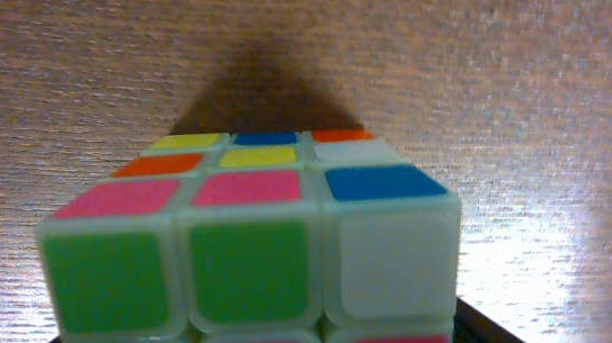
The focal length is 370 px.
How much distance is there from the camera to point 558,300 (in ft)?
0.395

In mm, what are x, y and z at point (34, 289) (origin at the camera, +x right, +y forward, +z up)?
(-84, 109, -37)

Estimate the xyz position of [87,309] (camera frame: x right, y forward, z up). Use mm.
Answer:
(-28, 46, -18)

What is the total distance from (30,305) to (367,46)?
0.419ft

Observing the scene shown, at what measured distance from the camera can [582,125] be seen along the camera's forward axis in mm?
104

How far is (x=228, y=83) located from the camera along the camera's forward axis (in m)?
0.095

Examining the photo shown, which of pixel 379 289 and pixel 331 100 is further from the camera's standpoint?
pixel 331 100

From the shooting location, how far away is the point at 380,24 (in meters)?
0.094

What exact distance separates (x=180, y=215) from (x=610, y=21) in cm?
11.6

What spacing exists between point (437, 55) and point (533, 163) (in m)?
0.042

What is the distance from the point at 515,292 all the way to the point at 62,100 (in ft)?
0.478

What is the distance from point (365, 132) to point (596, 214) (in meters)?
0.076

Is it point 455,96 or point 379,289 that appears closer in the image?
point 379,289

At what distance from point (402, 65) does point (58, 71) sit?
91 mm

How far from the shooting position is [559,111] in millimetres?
103

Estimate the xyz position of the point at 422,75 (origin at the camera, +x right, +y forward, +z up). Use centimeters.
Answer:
(3.1, 9.8, 2.5)

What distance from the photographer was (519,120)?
0.103 metres

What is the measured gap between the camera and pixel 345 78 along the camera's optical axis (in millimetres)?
97

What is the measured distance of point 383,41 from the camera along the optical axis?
95 mm

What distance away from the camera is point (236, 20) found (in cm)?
9.1

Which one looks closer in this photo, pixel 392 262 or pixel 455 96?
pixel 392 262
